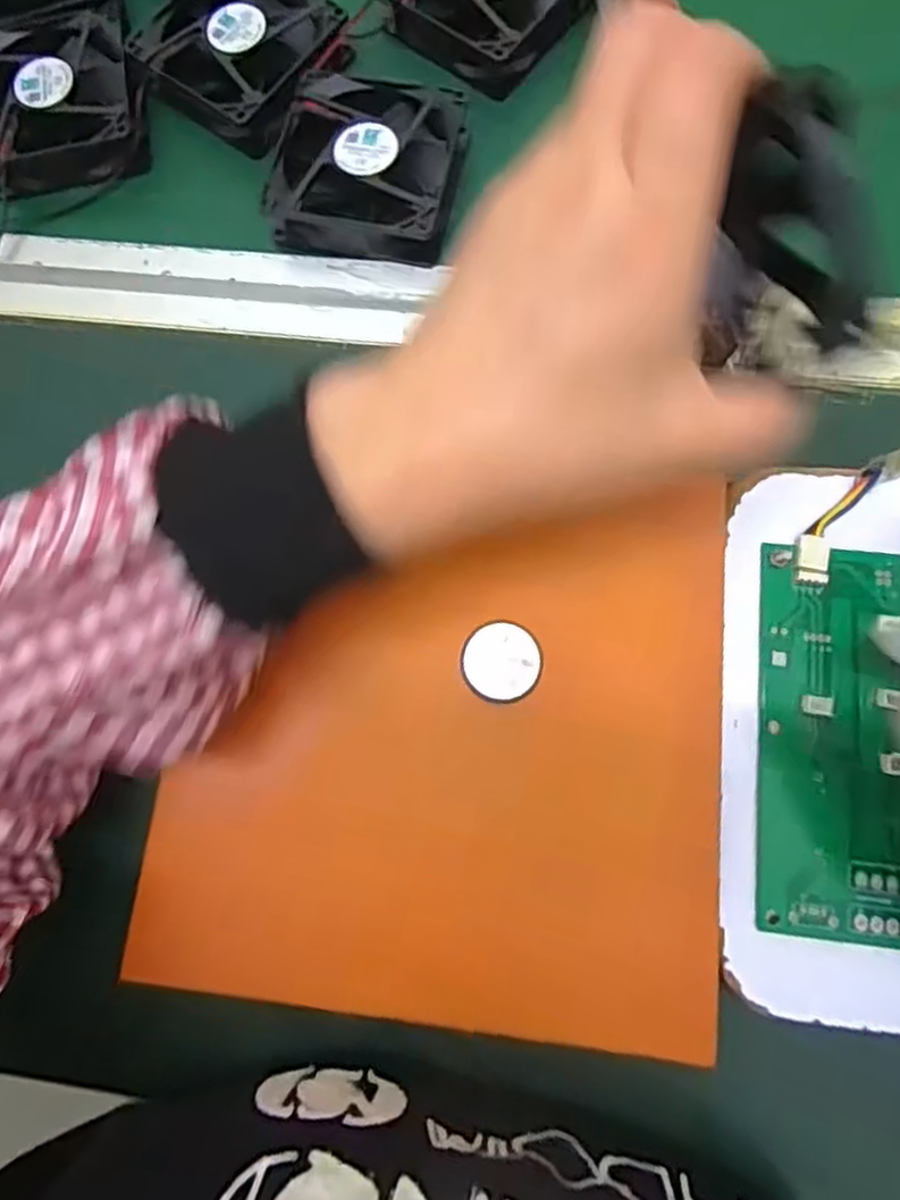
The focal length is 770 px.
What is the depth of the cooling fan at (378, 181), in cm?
35.6
